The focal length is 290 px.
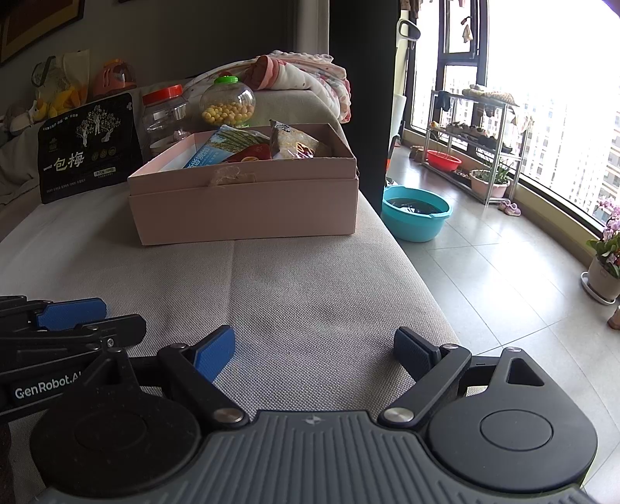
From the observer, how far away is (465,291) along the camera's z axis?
1.047 metres

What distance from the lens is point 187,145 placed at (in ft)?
1.100

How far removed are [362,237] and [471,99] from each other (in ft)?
7.300

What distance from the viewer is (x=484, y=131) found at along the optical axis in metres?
1.788

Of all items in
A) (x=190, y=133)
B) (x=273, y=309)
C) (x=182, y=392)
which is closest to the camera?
(x=182, y=392)

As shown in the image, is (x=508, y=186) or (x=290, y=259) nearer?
(x=290, y=259)

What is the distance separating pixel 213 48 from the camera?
92.6 centimetres

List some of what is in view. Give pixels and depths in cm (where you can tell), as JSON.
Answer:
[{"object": "cushion", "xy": [310, 295], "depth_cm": 18.9}, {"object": "pink open box", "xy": [244, 206], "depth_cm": 22.4}, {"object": "teal basin", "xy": [417, 213]}, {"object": "metal rack", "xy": [477, 147]}, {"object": "red-lidded jar", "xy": [165, 113], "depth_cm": 34.4}]

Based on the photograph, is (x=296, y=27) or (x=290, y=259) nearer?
(x=290, y=259)

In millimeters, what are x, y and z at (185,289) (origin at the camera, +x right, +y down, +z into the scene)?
(-92, 20, 192)

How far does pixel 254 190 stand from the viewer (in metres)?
0.217

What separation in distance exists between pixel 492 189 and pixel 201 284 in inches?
85.14

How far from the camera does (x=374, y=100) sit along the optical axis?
0.945m

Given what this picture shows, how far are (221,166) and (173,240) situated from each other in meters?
0.084

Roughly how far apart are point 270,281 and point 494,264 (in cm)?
135.8

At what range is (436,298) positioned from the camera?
101.7cm

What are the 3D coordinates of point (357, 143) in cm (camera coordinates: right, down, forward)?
(17.2, -46.1, 105.2)

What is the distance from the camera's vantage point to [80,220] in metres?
0.300
